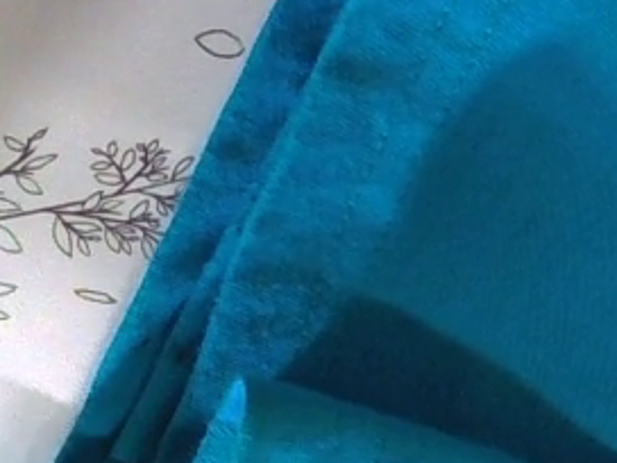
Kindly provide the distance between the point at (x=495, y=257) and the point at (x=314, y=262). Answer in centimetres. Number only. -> 2.8
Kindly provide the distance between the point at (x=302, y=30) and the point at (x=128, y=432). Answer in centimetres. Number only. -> 6.3
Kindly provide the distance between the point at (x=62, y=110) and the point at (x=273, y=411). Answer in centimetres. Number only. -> 5.0
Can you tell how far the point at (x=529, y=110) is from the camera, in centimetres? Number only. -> 12.6
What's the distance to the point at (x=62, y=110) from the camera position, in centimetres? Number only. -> 12.1
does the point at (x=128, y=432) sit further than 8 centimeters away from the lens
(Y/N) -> Y.
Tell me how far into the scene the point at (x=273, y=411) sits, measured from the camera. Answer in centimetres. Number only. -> 10.8
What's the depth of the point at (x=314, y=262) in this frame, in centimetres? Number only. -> 12.6
